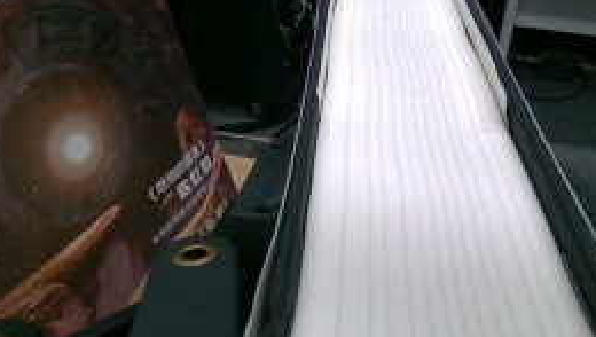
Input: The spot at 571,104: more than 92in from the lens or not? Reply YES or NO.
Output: NO
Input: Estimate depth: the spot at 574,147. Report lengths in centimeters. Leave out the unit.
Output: 144.1
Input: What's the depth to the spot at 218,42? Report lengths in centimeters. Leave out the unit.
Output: 138.2
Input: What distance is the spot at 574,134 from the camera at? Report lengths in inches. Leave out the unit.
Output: 58.9
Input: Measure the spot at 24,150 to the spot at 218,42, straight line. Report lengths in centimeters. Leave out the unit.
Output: 127.7
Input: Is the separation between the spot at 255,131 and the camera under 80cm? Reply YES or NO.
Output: NO
